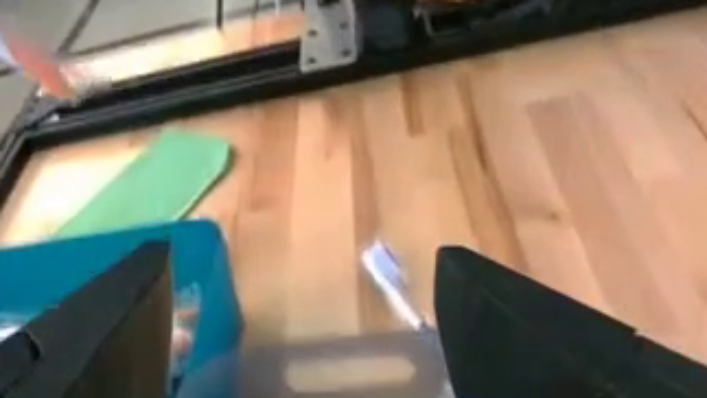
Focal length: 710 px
Which one's nearer, the spot at (653, 165) or the spot at (44, 145)?
the spot at (653, 165)
Which one's nearer, the spot at (638, 162) or the spot at (281, 90)?
the spot at (638, 162)
Which one's nearer, the spot at (110, 342) or the spot at (20, 206)?
the spot at (110, 342)
Any idea how far the spot at (44, 145) is from the spot at (281, 90) (m)?
0.241 m
0.3 m: is the spot at (447, 53) farther than that from the camera?
yep
